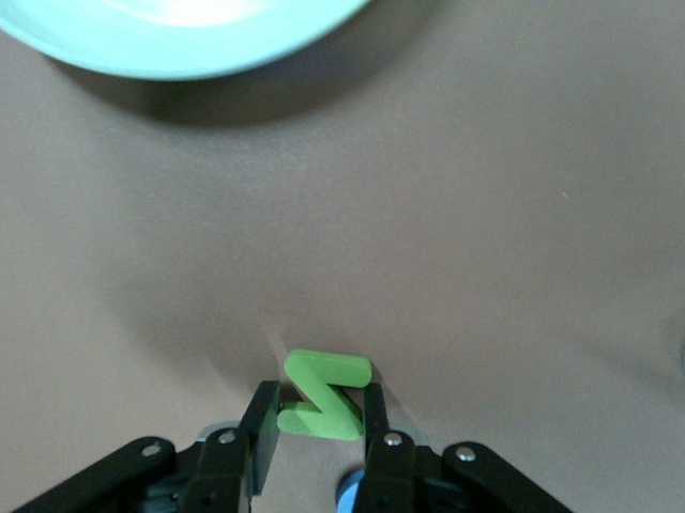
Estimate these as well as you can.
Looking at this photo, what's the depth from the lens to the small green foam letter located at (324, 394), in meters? 0.152 m
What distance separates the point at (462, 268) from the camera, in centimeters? 15.5 cm
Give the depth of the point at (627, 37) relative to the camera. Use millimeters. 148 mm
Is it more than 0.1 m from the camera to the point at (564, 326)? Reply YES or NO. YES
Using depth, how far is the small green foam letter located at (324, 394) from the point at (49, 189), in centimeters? 13.5 cm
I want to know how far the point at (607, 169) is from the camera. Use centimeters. 15.1 cm
